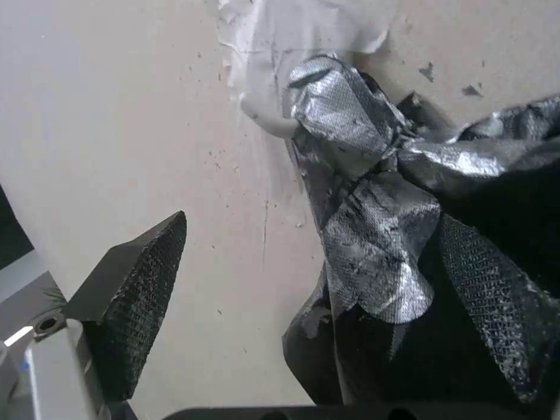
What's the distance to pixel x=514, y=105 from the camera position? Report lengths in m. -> about 0.099 m
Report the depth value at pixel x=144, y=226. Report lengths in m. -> about 0.359 m
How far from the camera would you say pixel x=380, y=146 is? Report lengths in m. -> about 0.106 m
